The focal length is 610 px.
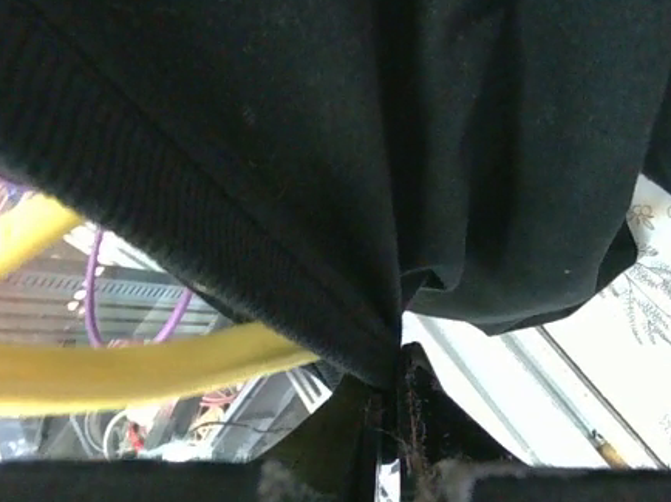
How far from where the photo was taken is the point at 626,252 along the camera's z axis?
27.2cm

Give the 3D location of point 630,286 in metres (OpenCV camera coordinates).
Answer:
(0.141, 0.017, 0.277)

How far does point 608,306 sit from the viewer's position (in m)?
0.281

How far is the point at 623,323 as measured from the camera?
276 millimetres

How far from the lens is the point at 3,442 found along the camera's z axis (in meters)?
0.606

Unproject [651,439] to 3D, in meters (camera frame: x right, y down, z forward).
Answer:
(0.146, 0.087, 0.262)

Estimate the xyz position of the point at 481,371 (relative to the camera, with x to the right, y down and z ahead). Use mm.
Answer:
(78, 65, 316)

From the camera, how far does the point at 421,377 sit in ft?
0.377

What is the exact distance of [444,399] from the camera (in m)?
0.103

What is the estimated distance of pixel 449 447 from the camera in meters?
0.081

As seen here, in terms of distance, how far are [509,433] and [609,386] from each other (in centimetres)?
5.7

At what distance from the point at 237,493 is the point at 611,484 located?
21 mm

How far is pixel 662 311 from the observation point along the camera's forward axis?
267 mm

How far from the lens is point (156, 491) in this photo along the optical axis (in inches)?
1.35

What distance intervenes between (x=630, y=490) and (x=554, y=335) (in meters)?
0.281
